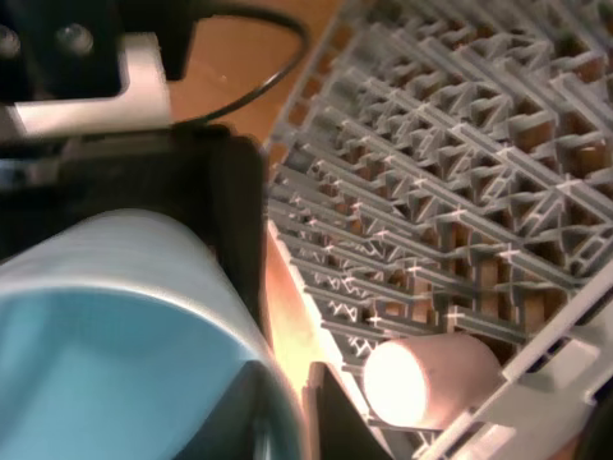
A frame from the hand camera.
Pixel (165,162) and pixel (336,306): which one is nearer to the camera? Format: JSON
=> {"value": "pixel (165,162)"}
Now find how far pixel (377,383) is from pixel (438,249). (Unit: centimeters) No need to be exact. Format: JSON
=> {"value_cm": 16}
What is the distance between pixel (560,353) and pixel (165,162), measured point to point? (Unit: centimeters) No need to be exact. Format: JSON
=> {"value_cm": 25}
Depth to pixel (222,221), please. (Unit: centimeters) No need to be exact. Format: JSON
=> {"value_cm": 13}
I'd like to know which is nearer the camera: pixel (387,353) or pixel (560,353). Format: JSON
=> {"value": "pixel (560,353)"}
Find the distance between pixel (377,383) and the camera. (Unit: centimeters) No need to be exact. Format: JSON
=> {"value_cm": 30}
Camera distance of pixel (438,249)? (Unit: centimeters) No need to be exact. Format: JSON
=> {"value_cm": 41}
